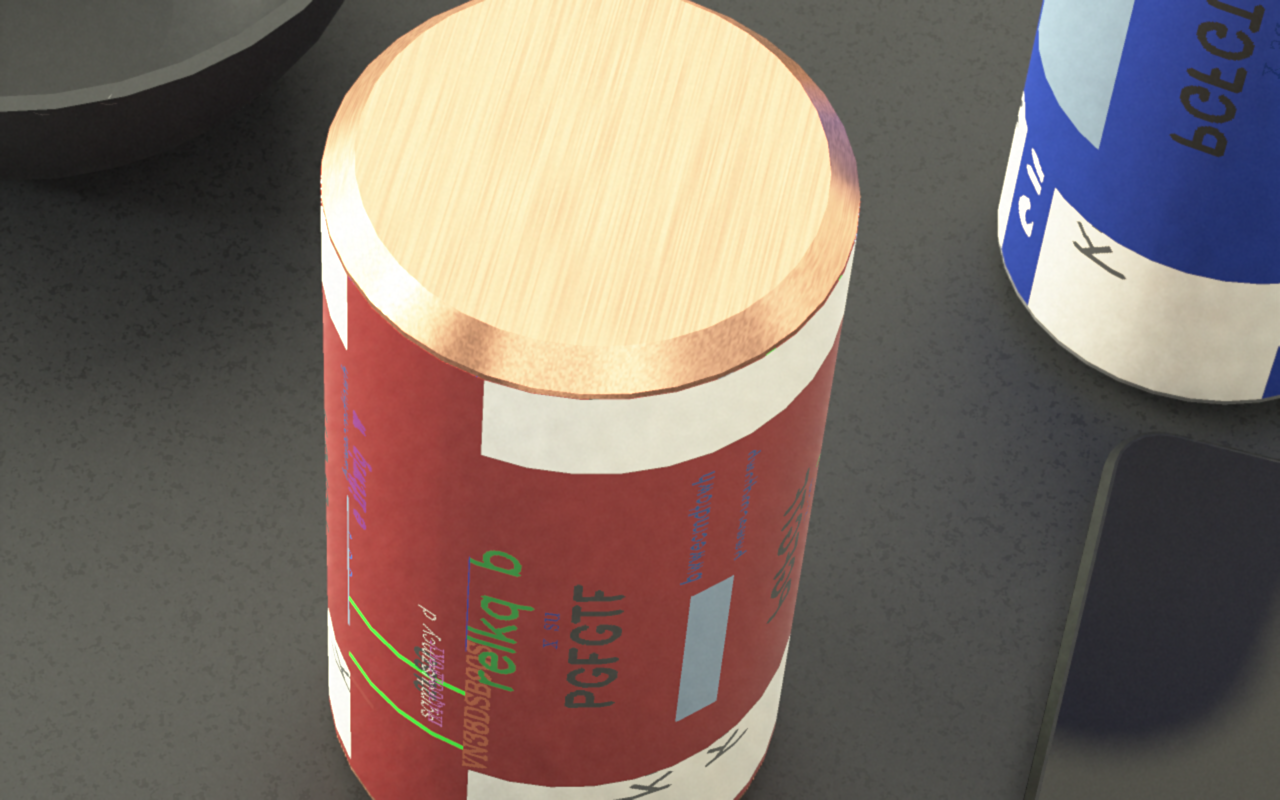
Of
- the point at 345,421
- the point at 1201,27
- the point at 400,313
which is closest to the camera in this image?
the point at 400,313

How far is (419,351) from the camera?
42.9 centimetres

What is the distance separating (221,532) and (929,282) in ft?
0.405

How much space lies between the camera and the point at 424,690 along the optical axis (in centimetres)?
48.6

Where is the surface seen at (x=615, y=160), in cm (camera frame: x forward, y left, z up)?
(44.1, 0.3, 2.9)

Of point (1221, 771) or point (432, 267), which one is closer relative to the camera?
point (432, 267)

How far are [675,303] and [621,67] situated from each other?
1.49 inches

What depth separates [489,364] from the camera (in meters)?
0.425

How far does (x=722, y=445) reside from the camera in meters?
0.440

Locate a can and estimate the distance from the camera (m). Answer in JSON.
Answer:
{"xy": [574, 397], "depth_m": 0.425}

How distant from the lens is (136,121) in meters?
0.550

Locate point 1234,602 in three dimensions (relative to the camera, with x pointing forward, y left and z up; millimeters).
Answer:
(546, -89, -30)

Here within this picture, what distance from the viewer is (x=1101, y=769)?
527 millimetres

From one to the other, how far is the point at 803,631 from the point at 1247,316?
0.084m

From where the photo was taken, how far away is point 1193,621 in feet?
1.783

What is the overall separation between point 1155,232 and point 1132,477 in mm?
39

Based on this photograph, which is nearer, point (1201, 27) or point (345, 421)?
point (345, 421)

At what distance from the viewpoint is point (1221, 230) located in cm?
54.1
